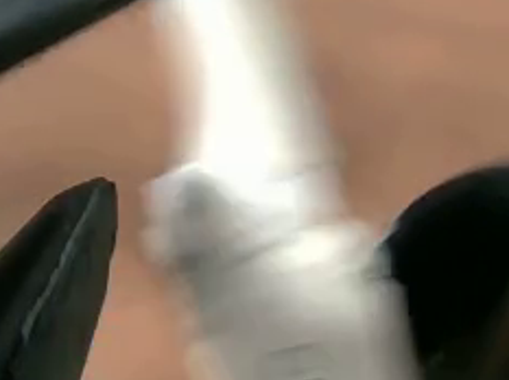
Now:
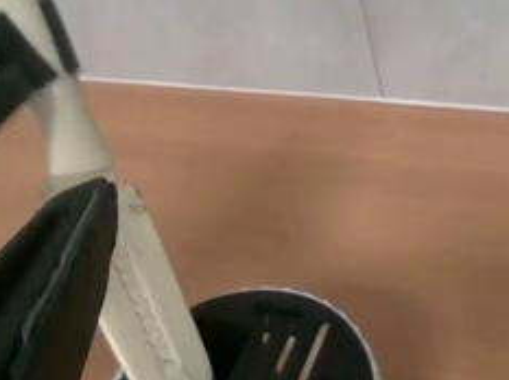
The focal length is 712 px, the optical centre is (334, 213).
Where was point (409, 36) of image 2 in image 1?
out of view
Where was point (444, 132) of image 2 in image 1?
out of view
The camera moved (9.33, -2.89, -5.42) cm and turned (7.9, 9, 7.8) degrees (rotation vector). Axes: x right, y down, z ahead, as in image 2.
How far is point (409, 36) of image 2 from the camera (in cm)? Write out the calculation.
In image 1: out of view, so can't triangulate
Depth: about 75.3 cm
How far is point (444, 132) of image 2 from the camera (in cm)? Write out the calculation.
In image 1: out of view, so can't triangulate
Depth: about 78.4 cm
